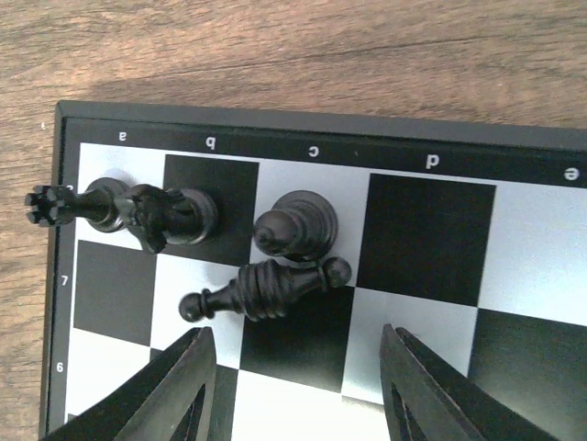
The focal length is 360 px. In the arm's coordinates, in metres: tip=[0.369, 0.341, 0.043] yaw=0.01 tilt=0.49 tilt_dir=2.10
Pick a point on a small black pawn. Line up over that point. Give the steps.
Small black pawn: pixel (266, 287)
Spot straight below the gripper: (305, 338)
Gap right in the image ≈ -0.007 m
Gap up in the image ≈ 0.017 m
Image right, in the arm's axes = (cos(yaw), sin(yaw)) = (cos(0.01), sin(0.01)) = (1.000, 0.010)
Image up, in the arm's axes = (-sin(yaw), cos(yaw)) = (-0.010, 1.000)
Move = gap right * image right + gap up * image up = -0.007 * (1.000, 0.010) + 0.017 * (-0.010, 1.000) = (-0.007, 0.017) m
Target = tip + move = (0.369, 0.341) + (-0.007, 0.017) = (0.362, 0.358) m
Distance to move = sqrt((-0.007)^2 + 0.017^2) = 0.018 m
Lined up already (within 0.02 m)? 0.018 < 0.02, so yes
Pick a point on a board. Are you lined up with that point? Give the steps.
Board: pixel (461, 239)
Spot straight below the gripper: (305, 338)
Gap right in the image ≈ 0.041 m
Gap up in the image ≈ 0.030 m
Image right, in the arm's axes = (cos(yaw), sin(yaw)) = (cos(0.01), sin(0.01)) = (1.000, 0.010)
Image up, in the arm's axes = (-sin(yaw), cos(yaw)) = (-0.010, 1.000)
Move = gap right * image right + gap up * image up = 0.041 * (1.000, 0.010) + 0.030 * (-0.010, 1.000) = (0.041, 0.030) m
Target = tip + move = (0.369, 0.341) + (0.041, 0.030) = (0.410, 0.371) m
Distance to move = sqrt(0.041^2 + 0.030^2) = 0.051 m
Lined up (within 0.02 m)? 0.051 >= 0.02, so no
